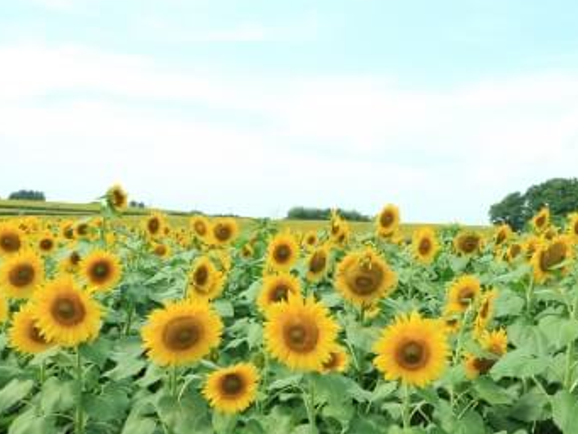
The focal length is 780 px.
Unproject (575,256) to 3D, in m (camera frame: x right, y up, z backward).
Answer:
(1.87, -0.26, -5.02)

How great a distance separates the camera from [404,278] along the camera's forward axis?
7093 mm

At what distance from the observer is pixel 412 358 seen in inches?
140

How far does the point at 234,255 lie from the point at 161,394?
4.58 m

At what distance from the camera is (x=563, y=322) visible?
3322mm

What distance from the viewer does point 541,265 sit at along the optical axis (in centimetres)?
411

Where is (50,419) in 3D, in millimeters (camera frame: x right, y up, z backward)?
(-1288, -1093, -4422)

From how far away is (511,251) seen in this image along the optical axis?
7338 mm

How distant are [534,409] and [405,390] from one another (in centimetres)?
70

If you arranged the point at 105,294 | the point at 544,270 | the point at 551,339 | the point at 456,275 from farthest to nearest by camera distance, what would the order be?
the point at 456,275 → the point at 105,294 → the point at 544,270 → the point at 551,339

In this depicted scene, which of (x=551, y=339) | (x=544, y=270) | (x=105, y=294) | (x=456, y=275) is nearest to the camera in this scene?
(x=551, y=339)

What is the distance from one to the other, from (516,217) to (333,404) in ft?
214

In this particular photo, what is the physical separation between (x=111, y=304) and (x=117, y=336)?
1.26ft

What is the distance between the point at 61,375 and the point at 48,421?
1.42ft

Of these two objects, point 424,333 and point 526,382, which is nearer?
point 424,333

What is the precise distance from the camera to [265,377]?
4271 millimetres

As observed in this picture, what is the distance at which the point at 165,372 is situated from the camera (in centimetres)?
438

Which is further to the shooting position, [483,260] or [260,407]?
[483,260]

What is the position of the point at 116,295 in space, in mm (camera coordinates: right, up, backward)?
(-1372, -625, -6421)

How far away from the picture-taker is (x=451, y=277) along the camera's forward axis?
25.8 feet

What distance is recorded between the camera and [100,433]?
4.65 m

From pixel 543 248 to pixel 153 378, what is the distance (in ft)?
7.48
